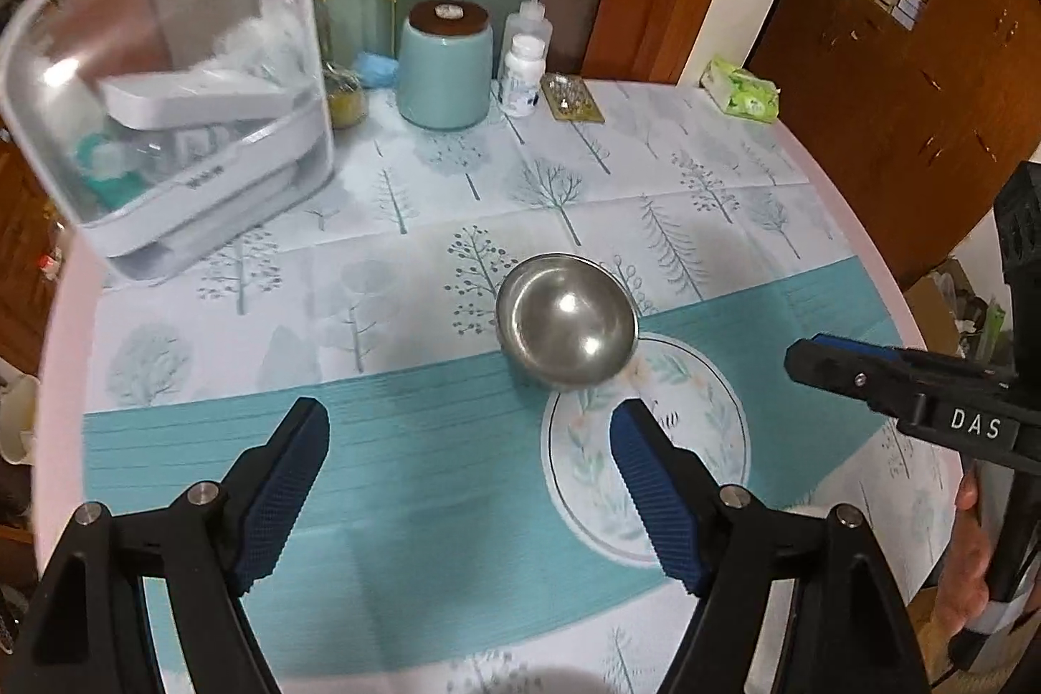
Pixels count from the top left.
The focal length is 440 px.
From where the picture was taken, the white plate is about 34.8 centimetres away.
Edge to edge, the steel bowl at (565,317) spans 10.9 centimetres.
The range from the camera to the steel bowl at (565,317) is 34.1 centimetres.
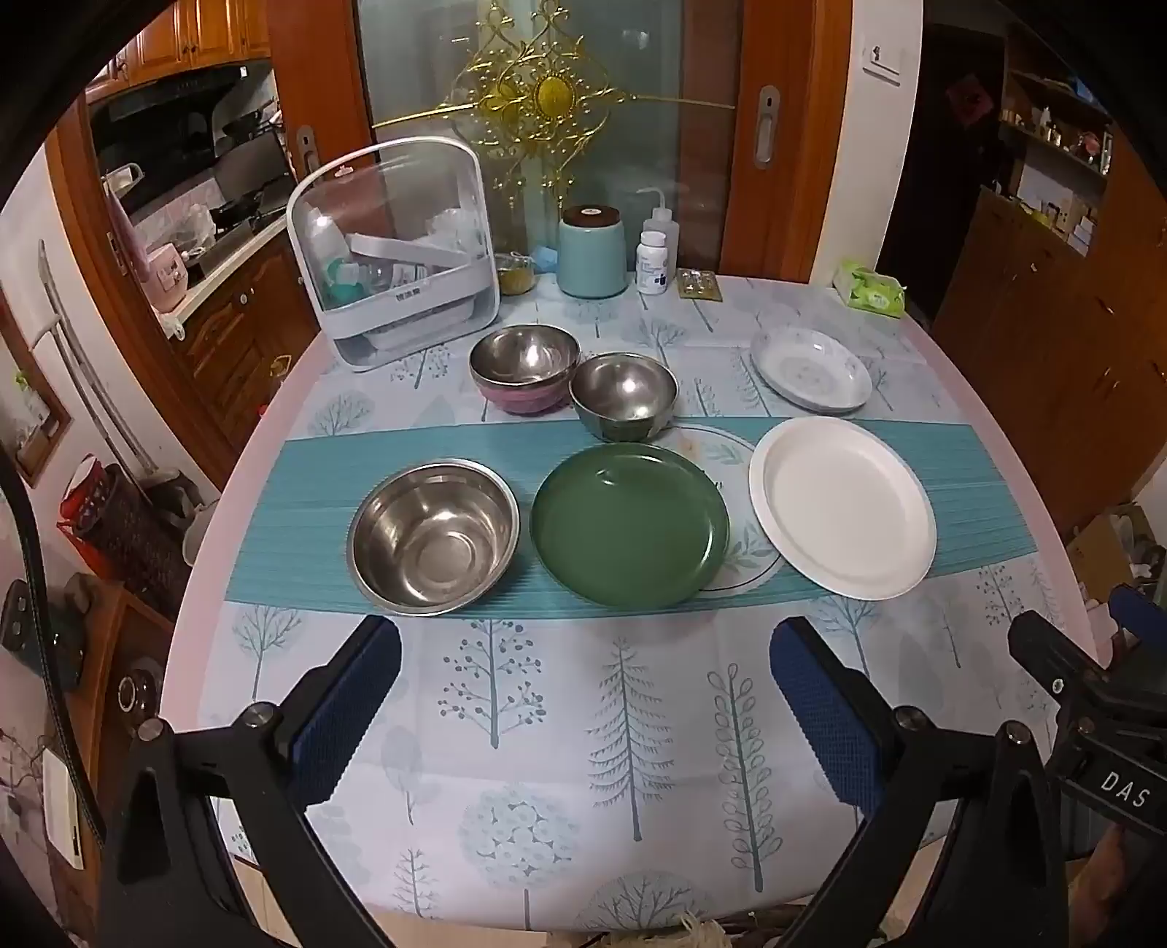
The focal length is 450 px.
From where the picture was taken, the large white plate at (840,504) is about 40.9 centimetres away.
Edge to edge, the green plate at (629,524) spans 17.4 centimetres.
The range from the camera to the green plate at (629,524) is 40.2 centimetres.
